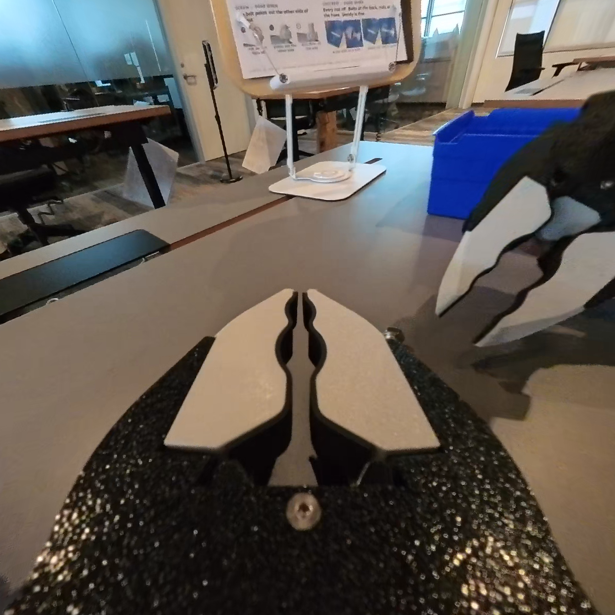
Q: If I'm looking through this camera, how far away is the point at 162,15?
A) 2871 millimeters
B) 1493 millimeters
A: A) 2871 millimeters
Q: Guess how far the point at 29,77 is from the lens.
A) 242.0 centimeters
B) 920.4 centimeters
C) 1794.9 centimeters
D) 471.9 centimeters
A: A) 242.0 centimeters
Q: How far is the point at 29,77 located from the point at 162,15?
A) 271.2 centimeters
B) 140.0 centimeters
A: B) 140.0 centimeters
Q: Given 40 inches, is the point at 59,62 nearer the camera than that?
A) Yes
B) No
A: B) No
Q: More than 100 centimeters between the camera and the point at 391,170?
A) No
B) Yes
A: A) No
